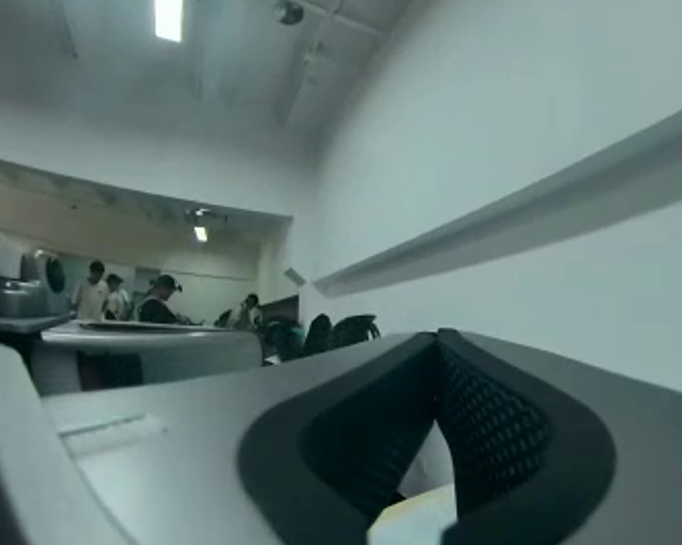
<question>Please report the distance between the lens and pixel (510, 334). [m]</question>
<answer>About 1.012m.</answer>
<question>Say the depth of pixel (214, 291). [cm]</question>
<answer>Estimated at 698.3cm.</answer>
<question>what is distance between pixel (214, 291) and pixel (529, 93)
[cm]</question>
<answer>About 714.5cm apart.</answer>
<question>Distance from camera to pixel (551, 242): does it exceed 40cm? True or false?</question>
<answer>true</answer>
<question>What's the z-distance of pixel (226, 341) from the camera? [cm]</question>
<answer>14.5cm from the camera.</answer>
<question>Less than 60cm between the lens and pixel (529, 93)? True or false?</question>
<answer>false</answer>
